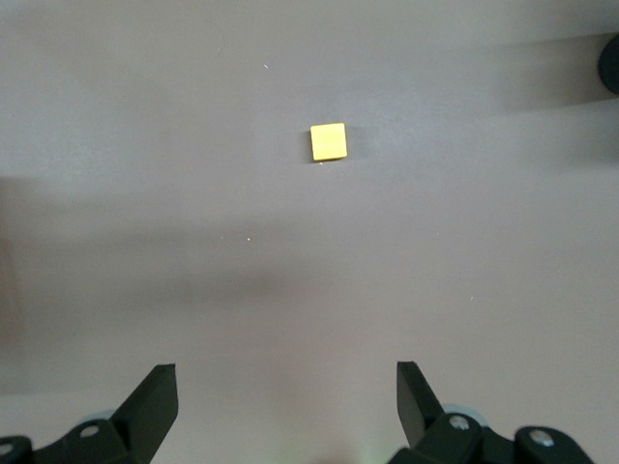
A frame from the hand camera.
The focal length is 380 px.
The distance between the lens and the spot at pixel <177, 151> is 60.3 centimetres.
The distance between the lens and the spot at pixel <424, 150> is 59.5 centimetres.
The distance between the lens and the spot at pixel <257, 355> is 66.0 centimetres.
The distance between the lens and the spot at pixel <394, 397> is 66.9 centimetres.
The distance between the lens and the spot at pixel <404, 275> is 63.0 centimetres.
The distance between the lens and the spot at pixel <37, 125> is 60.0 centimetres.
